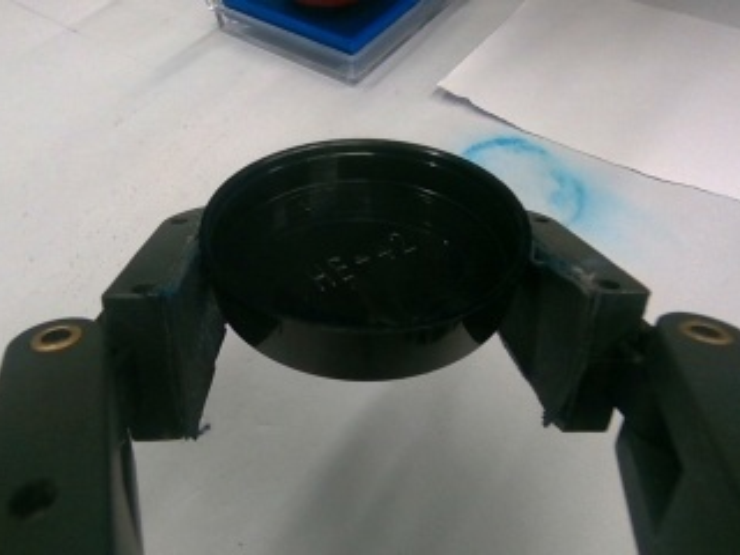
Tell me the distance from the viewpoint to the point at [95, 380]. (in cm)
Around 6.1 centimetres
Tell me the distance from the viewpoint to the point at [391, 442]. (in cm)
Around 13.5 centimetres
Tell me the distance from the viewpoint to the point at [317, 24]. (in cm)
Around 22.0 centimetres
Tell me the distance from the viewpoint to the point at [359, 278]. (in cm)
Around 9.6 centimetres
Tell me the distance from the viewpoint to the point at [183, 472]. (in cm)
Around 13.1 centimetres
Tell me the distance from the viewpoint to the point at [570, 359]. (in cm)
Around 8.3 centimetres
How far from the camera would you say the point at [79, 255] is (cm)?
Around 17.1 centimetres
Can you estimate how far the point at [95, 380] is from the point at [317, 24] (cm)?
Around 20.3 centimetres
